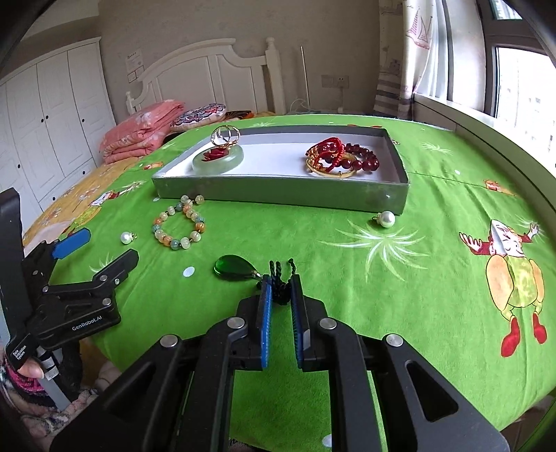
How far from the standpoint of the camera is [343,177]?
0.223m

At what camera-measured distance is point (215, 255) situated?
0.554ft

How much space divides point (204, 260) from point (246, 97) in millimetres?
1506

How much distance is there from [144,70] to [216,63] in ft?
2.749

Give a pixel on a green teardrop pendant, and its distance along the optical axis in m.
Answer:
[234,267], 0.149 m

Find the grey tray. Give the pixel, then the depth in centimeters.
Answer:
[278, 195], 19.9 centimeters

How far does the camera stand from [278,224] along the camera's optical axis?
186 mm

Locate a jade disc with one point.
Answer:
(219, 162)

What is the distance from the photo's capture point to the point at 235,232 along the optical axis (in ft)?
0.613

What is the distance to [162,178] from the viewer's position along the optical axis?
0.232 metres

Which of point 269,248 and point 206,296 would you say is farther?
point 269,248

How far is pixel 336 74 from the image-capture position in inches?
42.30

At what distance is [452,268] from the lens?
12.2 centimetres

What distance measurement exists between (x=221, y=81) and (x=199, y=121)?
502mm

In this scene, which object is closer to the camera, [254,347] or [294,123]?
[254,347]

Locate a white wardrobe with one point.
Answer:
(52, 122)

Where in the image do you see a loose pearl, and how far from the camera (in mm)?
(126, 237), 193 mm

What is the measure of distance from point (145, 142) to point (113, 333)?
1.468 m

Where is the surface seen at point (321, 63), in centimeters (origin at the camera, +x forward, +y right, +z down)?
(104.4, 26.7, -106.1)

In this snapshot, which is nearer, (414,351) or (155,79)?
(414,351)

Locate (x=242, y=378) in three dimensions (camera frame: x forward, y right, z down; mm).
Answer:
(94, -20, 80)

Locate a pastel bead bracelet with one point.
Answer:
(181, 224)

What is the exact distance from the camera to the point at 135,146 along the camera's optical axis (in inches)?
46.56
